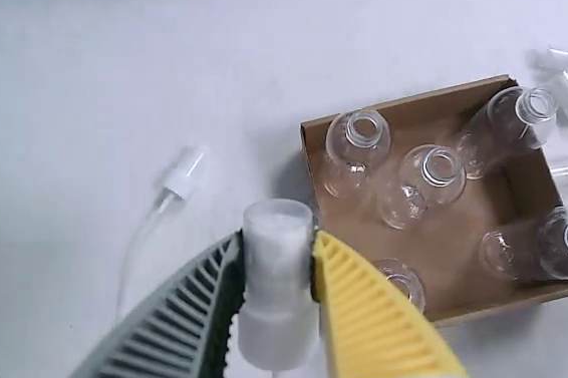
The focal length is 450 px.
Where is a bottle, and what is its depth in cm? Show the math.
Location: (558, 245)
Endpoints: (543, 215), (547, 280)
Size in the image = sqrt((547 - 543)**2 + (280 - 215)**2) = 65 px
Actual size ~ 4.5 cm
Distance from the camera = focal length * actual size / size in the image = 450 * 4.5 / 65 = 31.2 cm
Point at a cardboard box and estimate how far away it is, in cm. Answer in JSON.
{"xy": [441, 248], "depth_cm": 35.1}
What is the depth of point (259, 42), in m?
0.408
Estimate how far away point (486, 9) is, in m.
0.409
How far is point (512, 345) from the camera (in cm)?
33.0
